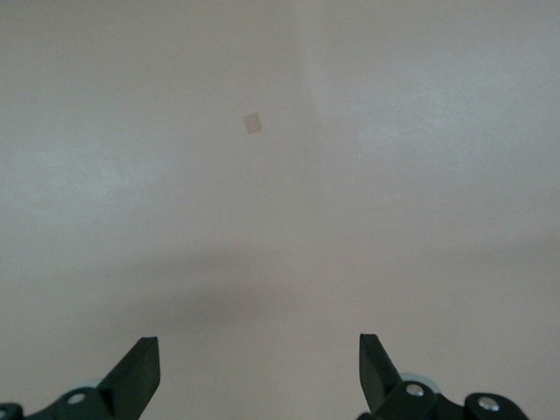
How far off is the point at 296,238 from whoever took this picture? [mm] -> 557
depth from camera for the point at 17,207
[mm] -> 576
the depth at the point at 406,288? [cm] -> 55.3
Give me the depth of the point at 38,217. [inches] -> 22.7
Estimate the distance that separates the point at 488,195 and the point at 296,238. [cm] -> 31.1
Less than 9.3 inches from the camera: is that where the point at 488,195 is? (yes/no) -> no
